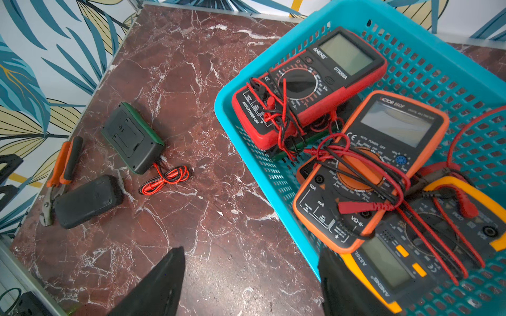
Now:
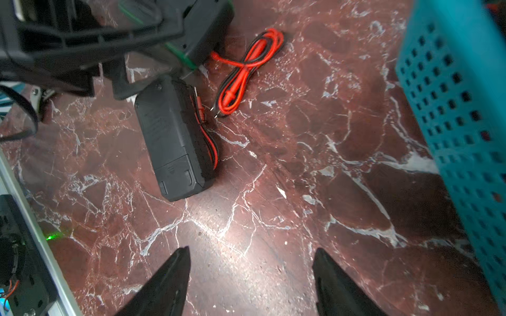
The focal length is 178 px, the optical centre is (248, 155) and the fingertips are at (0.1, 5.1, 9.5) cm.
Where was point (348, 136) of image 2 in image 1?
[244, 171]
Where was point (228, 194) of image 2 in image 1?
[192, 226]
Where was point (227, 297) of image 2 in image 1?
[204, 290]
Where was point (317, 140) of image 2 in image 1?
[231, 178]
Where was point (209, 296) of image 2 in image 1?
[193, 295]
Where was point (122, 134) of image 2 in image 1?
[118, 212]
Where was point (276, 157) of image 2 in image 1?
[213, 194]
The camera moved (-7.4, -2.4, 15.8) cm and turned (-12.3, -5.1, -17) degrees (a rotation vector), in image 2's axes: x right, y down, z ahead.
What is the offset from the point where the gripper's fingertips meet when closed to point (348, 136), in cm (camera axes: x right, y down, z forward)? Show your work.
Same point in image 1: (244, 171)
Lens distortion: small
Without the rotation = (244, 171) rotated by (12.3, 5.1, 17) degrees = (261, 134)
Disparity in x = 261 − 348 = -87 px
Pixels from centre = 261 − 248 = 13 px
Depth = (focal length × move right − pixels from centre × move ahead) ÷ disparity = (178 × (-7.4) − 13 × 15.8) ÷ (-87) = (-1317.2 − 205.4) ÷ (-87) = -1522.6 ÷ (-87) = 17.5 cm
Right of the camera = (x − centre x) × depth ÷ focal length = (348 − 248) × 17.5 ÷ 178 = 9.8 cm
Down from the camera = (y − centre y) × depth ÷ focal length = (136 − 155) × 17.5 ÷ 178 = -1.9 cm
From the fingertips = (right, down, depth) − fingertips = (9.8, -1.9, 17.5) − (0.1, 5.1, 9.5) = (9.7, -7.0, 8.0) cm
Between the fingers? no
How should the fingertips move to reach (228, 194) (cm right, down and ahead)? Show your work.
Same point in image 1: (192, 226)
Lens distortion: small
Without the rotation = (192, 226) rotated by (12.3, 5.1, 17) degrees = (200, 168)
Disparity in x = 200 − 228 = -28 px
Pixels from centre = 200 − 248 = -48 px
Depth = (focal length × move right − pixels from centre × move ahead) ÷ disparity = (178 × (-7.4) − (-48) × 15.8) ÷ (-28) = (-1317.2 − (-758.4)) ÷ (-28) = -558.8 ÷ (-28) = 20.0 cm
Right of the camera ≈ -2.2 cm
Down from the camera ≈ 4.1 cm
From the fingertips = (right, down, depth) − fingertips = (-2.2, 4.1, 20.0) − (0.1, 5.1, 9.5) = (-2.3, -1.0, 10.5) cm
Between the fingers? no
